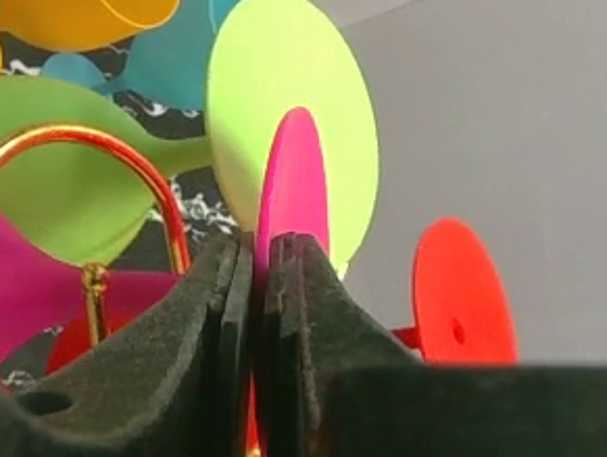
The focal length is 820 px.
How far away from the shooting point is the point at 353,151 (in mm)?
232

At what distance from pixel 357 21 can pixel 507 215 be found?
12.07 inches

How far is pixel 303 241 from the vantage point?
0.135 meters

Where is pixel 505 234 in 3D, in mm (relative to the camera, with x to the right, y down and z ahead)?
(193, 5, 785)

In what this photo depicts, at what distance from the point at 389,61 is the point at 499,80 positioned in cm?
13.6

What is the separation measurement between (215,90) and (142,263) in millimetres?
464

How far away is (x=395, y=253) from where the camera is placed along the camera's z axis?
0.842 metres

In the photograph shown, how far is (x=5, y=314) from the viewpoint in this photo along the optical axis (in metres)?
0.170

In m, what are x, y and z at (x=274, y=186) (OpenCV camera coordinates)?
(-0.005, -0.007, 0.138)

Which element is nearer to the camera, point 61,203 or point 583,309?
point 61,203

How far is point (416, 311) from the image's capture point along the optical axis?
0.830 feet

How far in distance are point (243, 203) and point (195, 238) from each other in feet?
1.701

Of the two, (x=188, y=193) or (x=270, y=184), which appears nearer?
(x=270, y=184)

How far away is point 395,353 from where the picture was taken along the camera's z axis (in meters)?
0.087

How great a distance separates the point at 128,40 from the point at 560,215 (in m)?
0.418

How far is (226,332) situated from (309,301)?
11 millimetres

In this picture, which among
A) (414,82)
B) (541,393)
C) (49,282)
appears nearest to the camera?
(541,393)

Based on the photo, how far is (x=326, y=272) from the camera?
0.387 feet

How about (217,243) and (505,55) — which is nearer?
(217,243)

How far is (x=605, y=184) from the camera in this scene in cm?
74.2

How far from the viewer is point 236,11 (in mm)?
198

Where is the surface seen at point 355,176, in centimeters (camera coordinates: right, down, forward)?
(1.5, -1.5, 23.1)

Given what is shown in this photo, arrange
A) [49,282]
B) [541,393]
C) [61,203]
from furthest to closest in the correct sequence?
1. [61,203]
2. [49,282]
3. [541,393]
